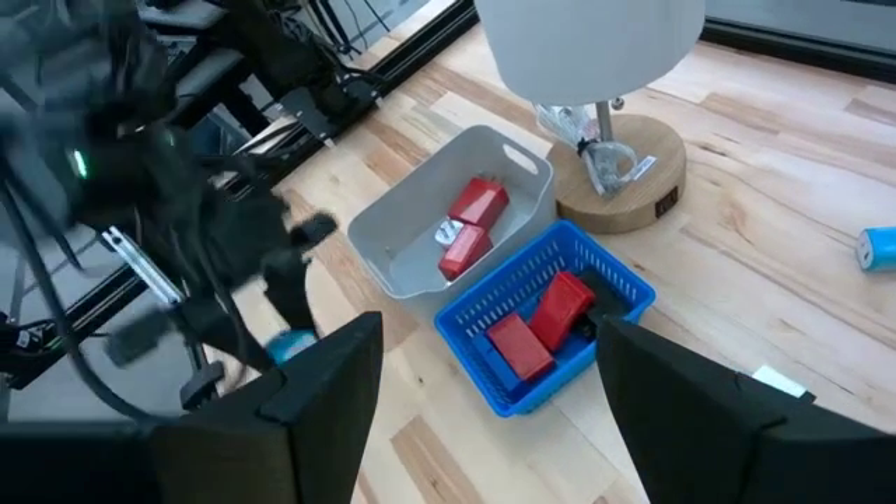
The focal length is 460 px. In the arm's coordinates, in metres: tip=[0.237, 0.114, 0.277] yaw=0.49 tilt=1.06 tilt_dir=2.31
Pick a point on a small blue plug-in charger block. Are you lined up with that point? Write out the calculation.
Small blue plug-in charger block: at (872, 238)
Spot straight below the gripper: below the picture
Gap right in the picture ≈ 0.219 m
Gap up in the picture ≈ 0.163 m
Picture right, in the arm's axes = (cos(yaw), sin(yaw)) = (cos(0.49), sin(0.49)) = (0.882, 0.471)
Picture up, in the arm's axes = (-sin(yaw), cos(yaw)) = (-0.471, 0.882)
Move = gap right × picture right + gap up × picture up = 0.219 × (0.882, 0.471) + 0.163 × (-0.471, 0.882) = (0.116, 0.247) m
Goal = tip + move = (0.237, 0.114) + (0.116, 0.247) = (0.353, 0.361) m
Length of the move = √(0.116² + 0.247²) = 0.273 m
Lined up (within 0.02 m)? 0.273 ≥ 0.02, so no
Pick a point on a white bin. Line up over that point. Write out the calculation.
White bin: at (394, 228)
Spot straight below the gripper: below the picture
Gap right in the picture ≈ -0.186 m
Gap up in the picture ≈ 0.285 m
Picture right, in the arm's axes = (cos(yaw), sin(yaw)) = (cos(0.49), sin(0.49)) = (0.882, 0.471)
Picture up, in the arm's axes = (-sin(yaw), cos(yaw)) = (-0.471, 0.882)
Move = gap right × picture right + gap up × picture up = -0.186 × (0.882, 0.471) + 0.285 × (-0.471, 0.882) = (-0.298, 0.164) m
Goal = tip + move = (0.237, 0.114) + (-0.298, 0.164) = (-0.061, 0.278) m
Length of the move = √((-0.298)² + 0.164²) = 0.340 m
Lined up before moving (within 0.02 m)? 0.340 ≥ 0.02, so no
